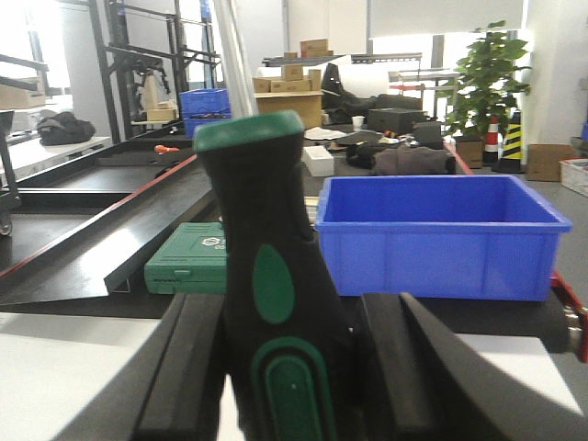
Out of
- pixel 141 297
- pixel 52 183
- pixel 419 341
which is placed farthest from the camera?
pixel 52 183

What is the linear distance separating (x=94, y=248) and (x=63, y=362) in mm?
417

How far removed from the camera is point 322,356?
94 mm

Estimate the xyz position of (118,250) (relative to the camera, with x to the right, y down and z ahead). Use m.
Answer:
(-0.457, 0.115, 1.194)

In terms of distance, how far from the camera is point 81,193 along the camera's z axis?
195.1 centimetres

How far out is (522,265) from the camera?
0.868 meters

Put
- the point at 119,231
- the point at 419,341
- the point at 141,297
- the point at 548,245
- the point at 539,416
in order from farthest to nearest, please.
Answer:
the point at 119,231, the point at 141,297, the point at 548,245, the point at 419,341, the point at 539,416

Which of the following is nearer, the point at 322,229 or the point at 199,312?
the point at 199,312

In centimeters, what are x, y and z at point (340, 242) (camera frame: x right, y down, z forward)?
(9.4, 7.2, 91.1)

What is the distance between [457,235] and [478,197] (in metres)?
0.336

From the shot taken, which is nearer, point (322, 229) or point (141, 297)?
point (322, 229)

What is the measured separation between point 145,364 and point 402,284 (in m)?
0.885

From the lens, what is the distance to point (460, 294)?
0.911m

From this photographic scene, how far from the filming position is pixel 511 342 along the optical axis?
845 mm

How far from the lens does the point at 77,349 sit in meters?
0.905

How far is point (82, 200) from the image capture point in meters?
1.958

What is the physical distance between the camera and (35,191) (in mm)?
1998

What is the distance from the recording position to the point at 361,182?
1195 millimetres

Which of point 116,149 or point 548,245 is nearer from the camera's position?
point 548,245

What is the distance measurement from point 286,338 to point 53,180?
2.666 meters

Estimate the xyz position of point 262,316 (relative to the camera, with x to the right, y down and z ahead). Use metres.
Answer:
(-0.006, 0.023, 0.093)

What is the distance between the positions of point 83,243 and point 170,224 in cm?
28.7

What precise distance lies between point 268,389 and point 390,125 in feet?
8.410
